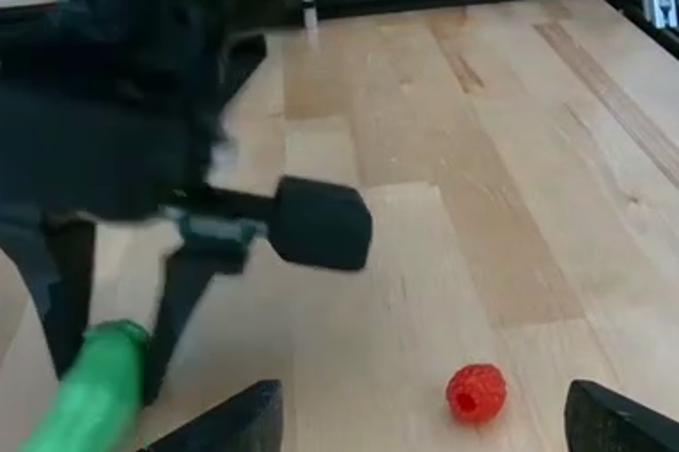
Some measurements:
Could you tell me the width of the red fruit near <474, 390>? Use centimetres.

2.3 cm.

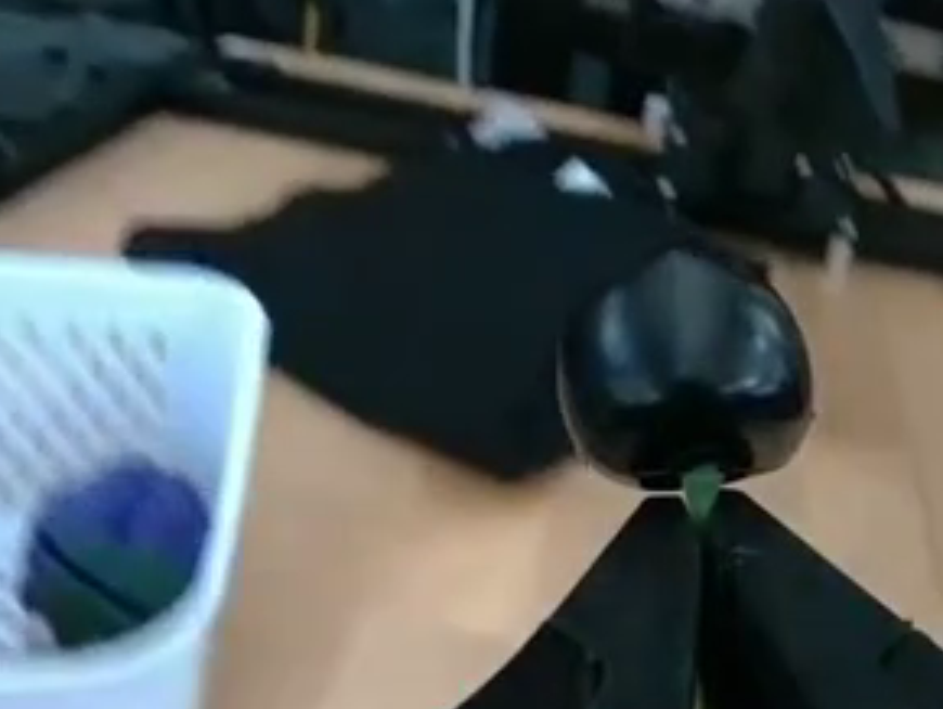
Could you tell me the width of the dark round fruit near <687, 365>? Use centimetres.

2.6 cm.

